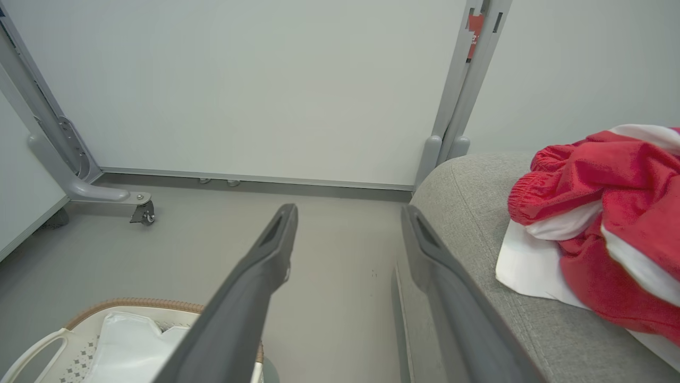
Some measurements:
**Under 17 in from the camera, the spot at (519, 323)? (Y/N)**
Y

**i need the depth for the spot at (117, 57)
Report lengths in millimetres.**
550 mm

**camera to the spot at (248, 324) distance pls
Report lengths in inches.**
2.6 in

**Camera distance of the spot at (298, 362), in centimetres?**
45.7 cm

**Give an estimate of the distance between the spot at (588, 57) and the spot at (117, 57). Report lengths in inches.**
39.2 in

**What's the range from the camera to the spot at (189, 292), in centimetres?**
54.8 cm

